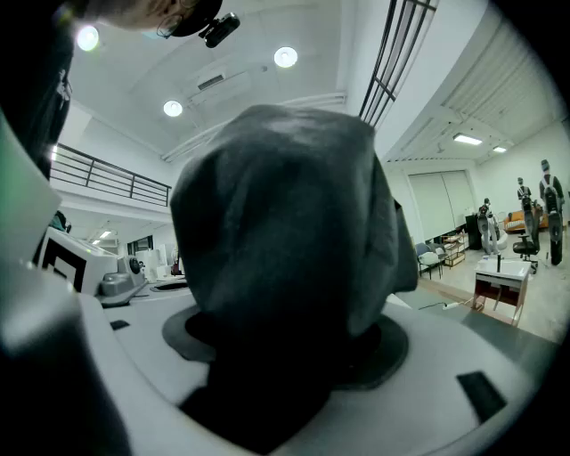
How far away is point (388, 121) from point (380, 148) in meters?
0.556

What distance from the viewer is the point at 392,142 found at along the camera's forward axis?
1644 mm

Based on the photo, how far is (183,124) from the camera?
10.121 feet

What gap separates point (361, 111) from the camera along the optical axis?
2.225 meters

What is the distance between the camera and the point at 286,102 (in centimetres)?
286.2

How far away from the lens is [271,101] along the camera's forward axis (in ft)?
9.888

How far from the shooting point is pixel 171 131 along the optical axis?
313.1cm

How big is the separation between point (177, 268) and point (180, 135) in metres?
4.321

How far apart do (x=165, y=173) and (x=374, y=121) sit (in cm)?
631.3

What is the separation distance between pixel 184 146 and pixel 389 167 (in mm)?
6110

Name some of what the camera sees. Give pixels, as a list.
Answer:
- umbrella (282, 240)

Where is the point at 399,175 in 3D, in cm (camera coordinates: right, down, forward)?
(295.6, -129.6, 266.2)

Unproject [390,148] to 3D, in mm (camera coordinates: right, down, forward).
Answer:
(1837, -1329, 1742)

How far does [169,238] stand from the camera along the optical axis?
12.218 ft

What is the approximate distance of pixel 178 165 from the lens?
3907 mm
